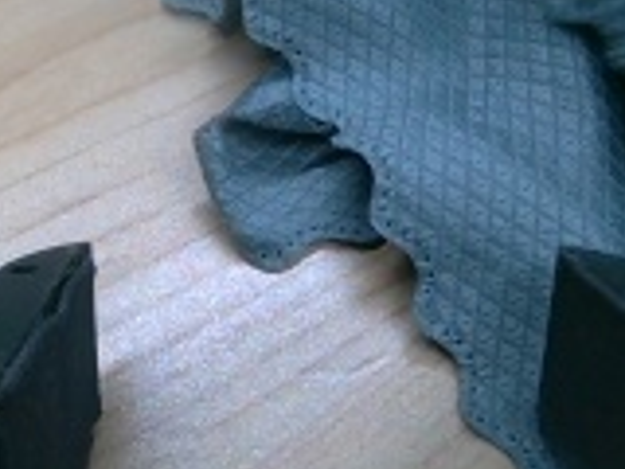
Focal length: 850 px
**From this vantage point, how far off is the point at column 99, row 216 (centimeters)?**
12.0

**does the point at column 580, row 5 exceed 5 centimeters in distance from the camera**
yes

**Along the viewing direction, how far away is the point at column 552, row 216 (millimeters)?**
102

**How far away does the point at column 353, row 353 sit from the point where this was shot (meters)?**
0.112

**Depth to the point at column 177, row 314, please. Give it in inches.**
4.4

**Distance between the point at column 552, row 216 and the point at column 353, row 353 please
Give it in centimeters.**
3.0

